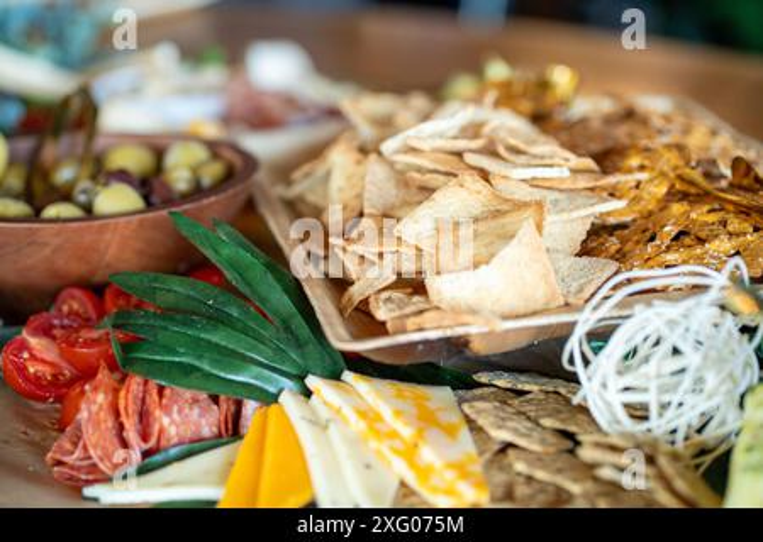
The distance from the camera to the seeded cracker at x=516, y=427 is 50.2 centimetres.
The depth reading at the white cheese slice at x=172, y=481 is 50.4 centimetres.
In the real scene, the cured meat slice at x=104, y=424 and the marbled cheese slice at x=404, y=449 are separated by 12.4 centimetres, point to point.
